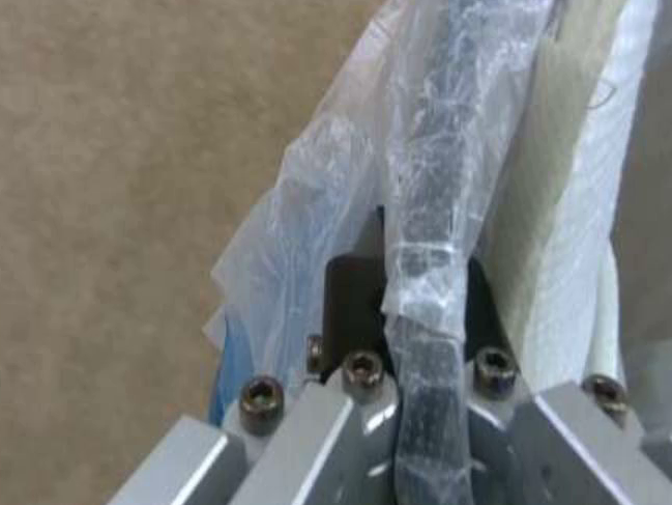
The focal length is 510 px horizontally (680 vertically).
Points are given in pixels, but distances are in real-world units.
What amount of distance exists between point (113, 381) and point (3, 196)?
0.442 feet

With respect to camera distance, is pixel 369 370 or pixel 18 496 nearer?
pixel 369 370

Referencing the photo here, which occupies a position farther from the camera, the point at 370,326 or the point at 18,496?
the point at 18,496

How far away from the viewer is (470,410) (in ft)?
0.32

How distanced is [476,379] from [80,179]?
0.37 meters

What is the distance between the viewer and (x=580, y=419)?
0.08m

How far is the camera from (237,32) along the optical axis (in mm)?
445

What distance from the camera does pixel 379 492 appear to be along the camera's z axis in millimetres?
97

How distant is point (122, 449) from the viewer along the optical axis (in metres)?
0.34

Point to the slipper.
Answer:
[577,181]

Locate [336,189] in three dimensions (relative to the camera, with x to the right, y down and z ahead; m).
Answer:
(0.000, -0.014, 0.156)

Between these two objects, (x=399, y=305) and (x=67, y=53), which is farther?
(x=67, y=53)

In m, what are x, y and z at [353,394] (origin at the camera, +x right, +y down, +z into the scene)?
(0.004, 0.020, 0.097)

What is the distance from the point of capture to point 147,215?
15.27 inches

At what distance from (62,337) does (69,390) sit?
2.9 centimetres

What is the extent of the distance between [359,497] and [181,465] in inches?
1.36

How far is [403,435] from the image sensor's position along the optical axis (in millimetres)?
98

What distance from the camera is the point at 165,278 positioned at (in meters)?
0.38
